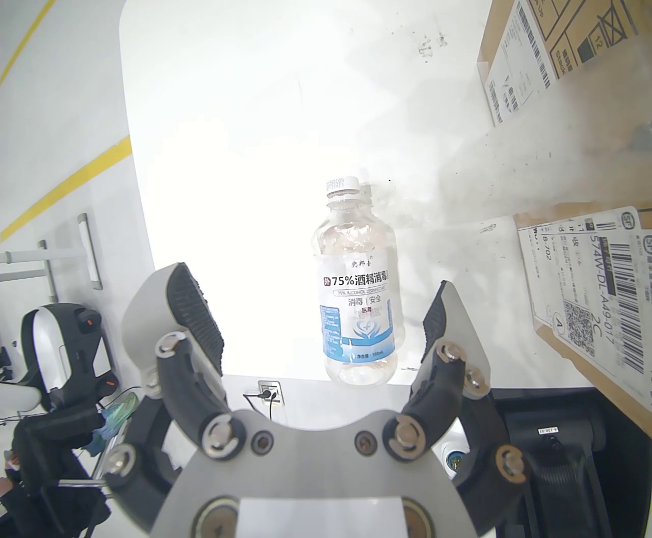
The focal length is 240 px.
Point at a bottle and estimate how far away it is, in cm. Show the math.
Position in the image: (354, 245)
Endpoints: (347, 177), (368, 385)
Size in pixels = sqrt((368 - 347)^2 + (385 - 177)^2) = 209 px
True size: about 17.4 cm
Distance = focal length * true size / size in pixels = 240 * 17.4 / 209 = 20.0 cm
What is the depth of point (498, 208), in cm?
19.8
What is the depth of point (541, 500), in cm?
46.3
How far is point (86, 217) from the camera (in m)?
1.378
